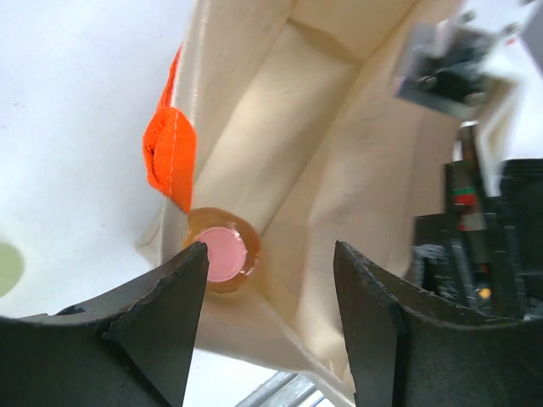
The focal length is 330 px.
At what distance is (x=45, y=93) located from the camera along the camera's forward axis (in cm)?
35.5

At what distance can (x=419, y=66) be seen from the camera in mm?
134

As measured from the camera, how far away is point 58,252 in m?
0.35

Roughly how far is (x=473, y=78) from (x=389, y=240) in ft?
0.39

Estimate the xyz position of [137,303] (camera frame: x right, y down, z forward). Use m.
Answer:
(-0.032, 0.023, 0.079)

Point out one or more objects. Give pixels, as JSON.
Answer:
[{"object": "pink-orange bottle", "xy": [219, 255]}, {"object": "bag", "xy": [339, 153]}]

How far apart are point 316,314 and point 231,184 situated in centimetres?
21.0

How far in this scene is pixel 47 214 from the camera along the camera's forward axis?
1.148 feet

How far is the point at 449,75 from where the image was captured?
0.430 ft

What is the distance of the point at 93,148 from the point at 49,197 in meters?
0.07

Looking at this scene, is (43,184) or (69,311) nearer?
(69,311)

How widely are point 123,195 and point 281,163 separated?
18.6 centimetres

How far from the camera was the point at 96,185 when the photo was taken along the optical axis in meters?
0.36

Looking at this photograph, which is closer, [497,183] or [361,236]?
[497,183]

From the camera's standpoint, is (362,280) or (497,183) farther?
(497,183)

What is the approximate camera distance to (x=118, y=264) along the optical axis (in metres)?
0.36

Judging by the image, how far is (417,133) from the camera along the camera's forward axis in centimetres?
22.9

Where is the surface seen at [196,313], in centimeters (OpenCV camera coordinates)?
(-2.8, 4.0, 12.5)
